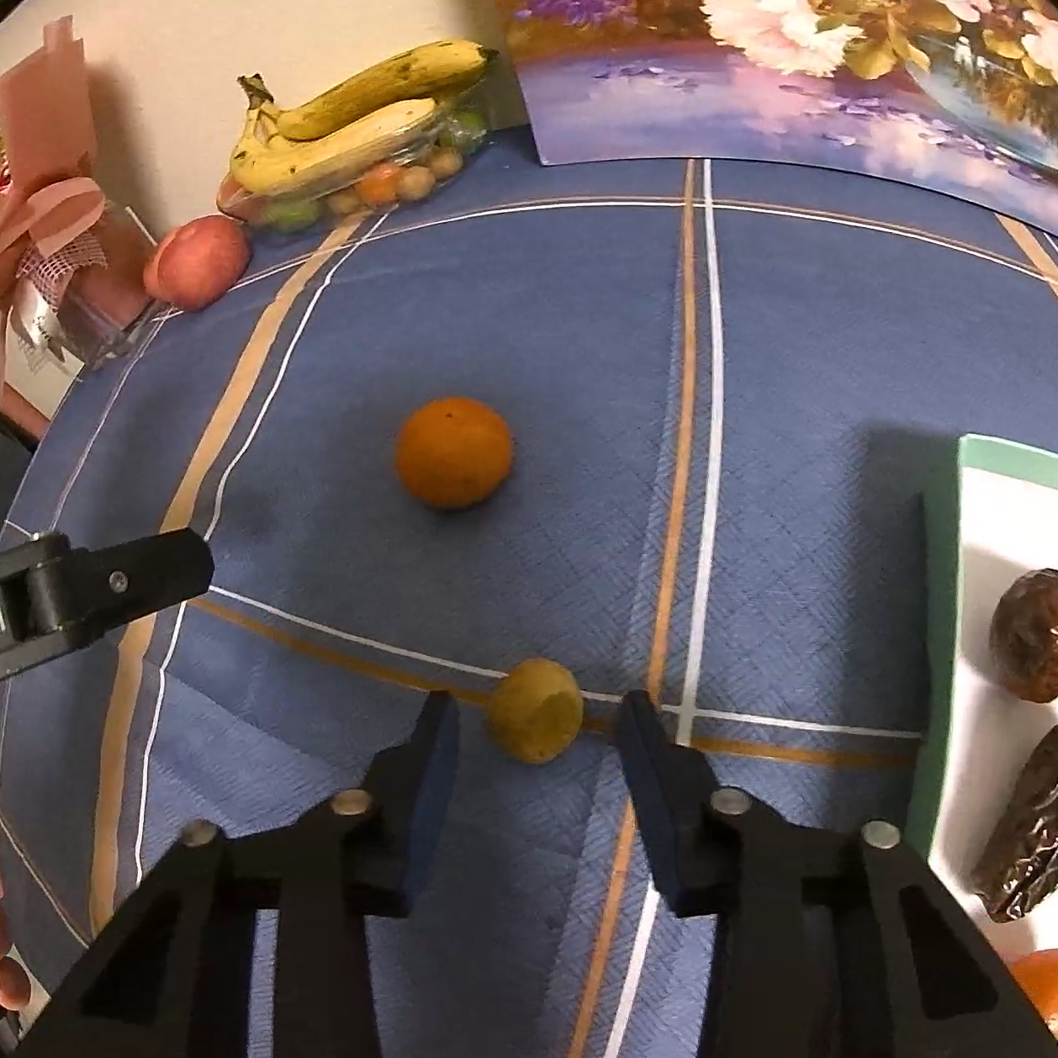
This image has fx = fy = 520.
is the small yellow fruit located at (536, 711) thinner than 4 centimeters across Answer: Yes
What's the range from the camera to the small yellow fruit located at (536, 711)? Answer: Estimated at 116 millimeters.
